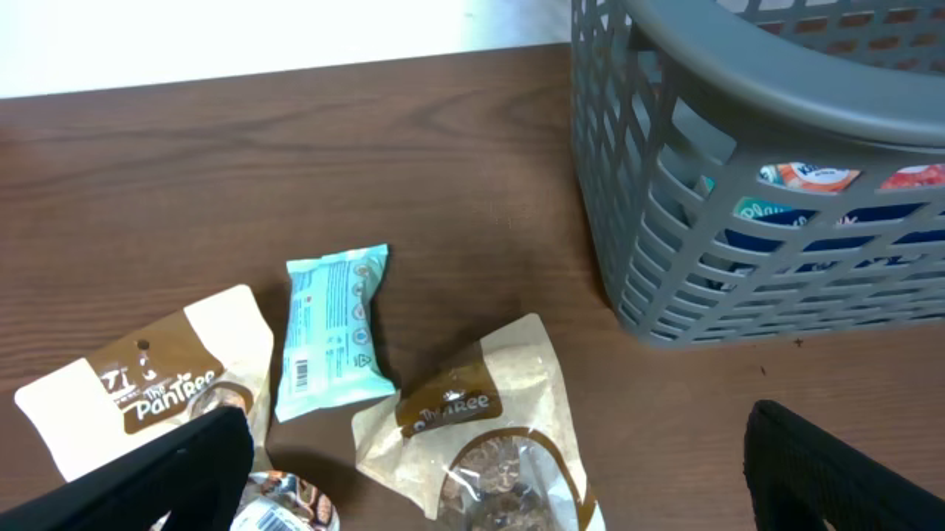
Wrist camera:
**Question:** Say the depth of the brown snack pouch at (467, 441). (in m)
**Answer:** Approximately 0.294m.

**Question:** Tool tip moves 0.3m along its heading. Still short of the teal packet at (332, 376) afterwards?
**Answer:** No.

**Question:** You're looking through the wrist camera. How would you move to aim straight at the brown snack pouch at (467, 441)? (in m)
**Answer:** Left 0.005m; down 0.154m.

**Question:** how much do we shift the wrist sideways to center the fingers on the teal packet
(in m)
**Answer:** Left 0.099m.

